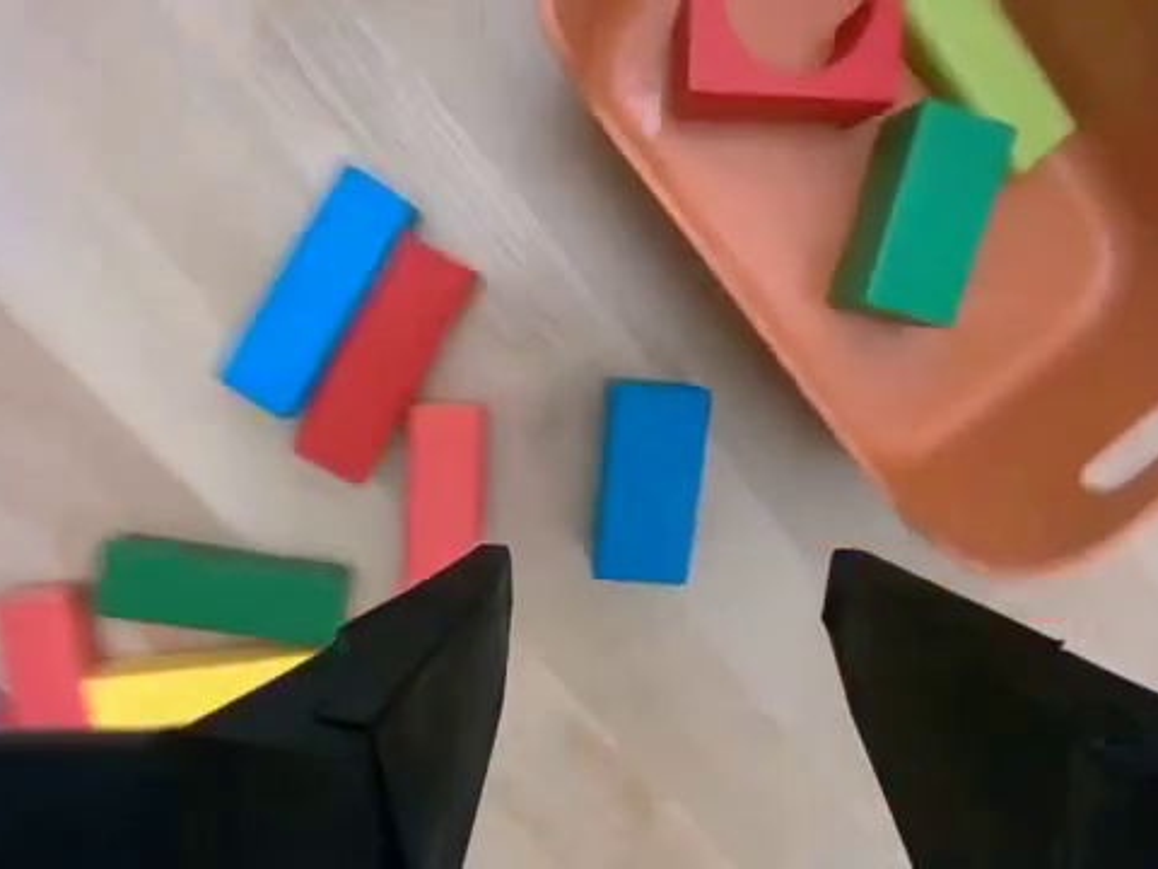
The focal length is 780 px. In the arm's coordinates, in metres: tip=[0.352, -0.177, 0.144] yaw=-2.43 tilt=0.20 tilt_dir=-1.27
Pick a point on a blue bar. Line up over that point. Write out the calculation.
Blue bar: at (652, 479)
Going straight down, the gripper lands at: (606, 428)
Offset right in the image ≈ 0.015 m
Offset up in the image ≈ -0.015 m
Image right, in the arm's axes = (cos(yaw), sin(yaw)) = (cos(-2.43), sin(-2.43)) = (-0.757, -0.653)
Image up, in the arm's axes = (-sin(yaw), cos(yaw)) = (0.653, -0.757)
Move = offset right × image right + offset up × image up = 0.015 × (-0.757, -0.653) + (-0.015) × (0.653, -0.757) = (-0.021, 0.002) m
New position = tip + move = (0.352, -0.177) + (-0.021, 0.002) = (0.331, -0.175) m
Distance to move = √((-0.021)² + 0.002²) = 0.021 m
Lined up to begin with (within 0.02 m)? 0.021 ≥ 0.02, so no
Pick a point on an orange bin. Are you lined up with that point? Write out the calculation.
Orange bin: at (987, 363)
Going straight down, the gripper lands at: (606, 428)
Offset right in the image ≈ 0.132 m
Offset up in the image ≈ 0.017 m
Image right, in the arm's axes = (cos(yaw), sin(yaw)) = (cos(-2.43), sin(-2.43)) = (-0.757, -0.653)
Image up, in the arm's axes = (-sin(yaw), cos(yaw)) = (0.653, -0.757)
Move = offset right × image right + offset up × image up = 0.132 × (-0.757, -0.653) + 0.017 × (0.653, -0.757) = (-0.089, -0.099) m
New position = tip + move = (0.352, -0.177) + (-0.089, -0.099) = (0.263, -0.276) m
Distance to move = √((-0.089)² + (-0.099)²) = 0.133 m
Lined up (within 0.02 m)? 0.133 ≥ 0.02, so no
